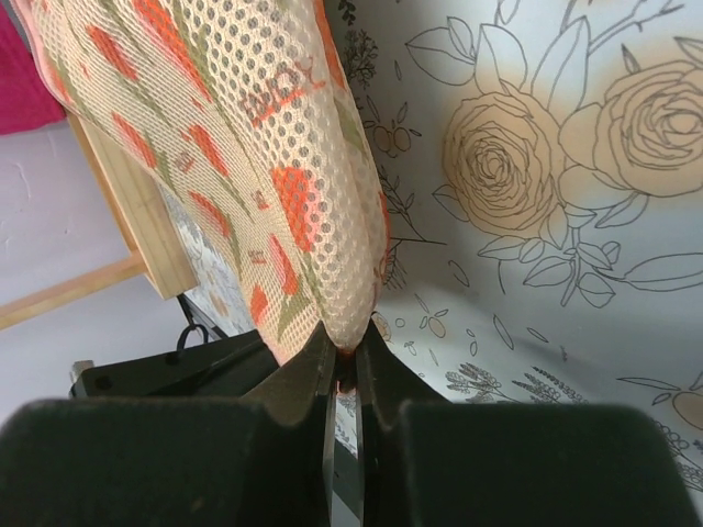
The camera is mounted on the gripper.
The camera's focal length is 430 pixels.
Could you figure out which of the point at (59, 177) and the point at (531, 310) is farther away? -> point at (59, 177)
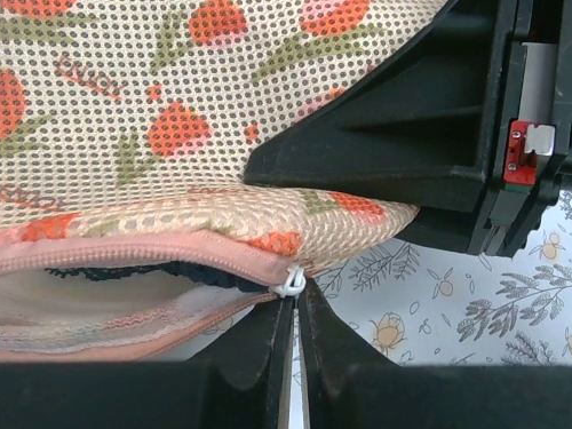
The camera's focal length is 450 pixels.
Could you figure out which of the point at (403, 188) and the point at (302, 150) is farther away? -> point at (302, 150)
